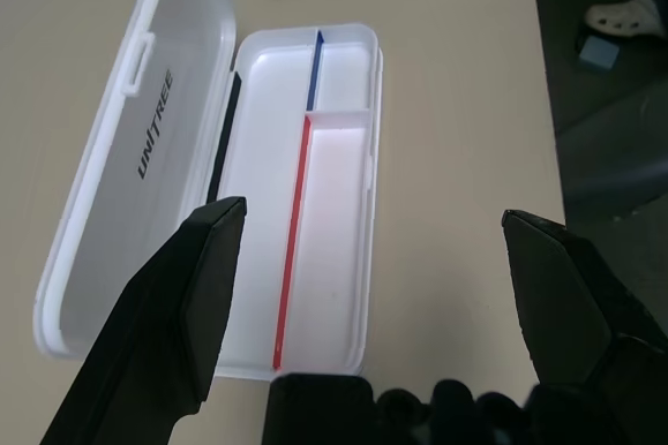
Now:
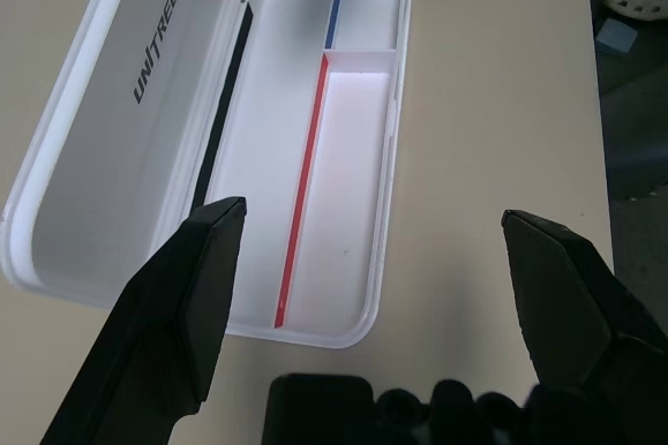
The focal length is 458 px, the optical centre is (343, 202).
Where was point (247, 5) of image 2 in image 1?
[235, 73]
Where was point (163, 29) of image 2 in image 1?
[161, 110]
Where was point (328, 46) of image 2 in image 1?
[309, 108]
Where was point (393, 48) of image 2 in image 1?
[368, 107]
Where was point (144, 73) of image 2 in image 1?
[146, 151]
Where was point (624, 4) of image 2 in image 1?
[603, 21]
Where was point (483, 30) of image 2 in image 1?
[448, 85]
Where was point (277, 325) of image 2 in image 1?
[275, 367]
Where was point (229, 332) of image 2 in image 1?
[231, 375]
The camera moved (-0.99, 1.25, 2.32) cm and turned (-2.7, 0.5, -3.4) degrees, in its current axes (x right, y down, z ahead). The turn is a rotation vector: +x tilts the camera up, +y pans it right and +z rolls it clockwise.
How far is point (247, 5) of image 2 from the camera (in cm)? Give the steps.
Match in image 1: (235, 73)
Lens distortion: small
Without the rotation = (235, 73) rotated by (2.7, -0.5, 3.4) degrees = (238, 43)
Disparity in y = 43 - 5 = 38 px
Pixels from centre = 43 - 202 = -159 px
Depth = (focal length * move down - pixels from centre * move ahead) / disparity = (458 * 1.25 - (-159) * 2.32) / 38 = (572.5 - (-368.88)) / 38 = 941.38 / 38 = 24.8 cm
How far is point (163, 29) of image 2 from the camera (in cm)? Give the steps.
Match in image 1: (161, 110)
Lens distortion: small
Without the rotation = (161, 110) rotated by (2.7, -0.5, 3.4) degrees = (161, 76)
Disparity in y = 76 - 29 = 47 px
Pixels from centre = 76 - 202 = -126 px
Depth = (focal length * move down - pixels from centre * move ahead) / disparity = (458 * 1.25 - (-126) * 2.32) / 47 = (572.5 - (-292.32)) / 47 = 864.82 / 47 = 18.4 cm
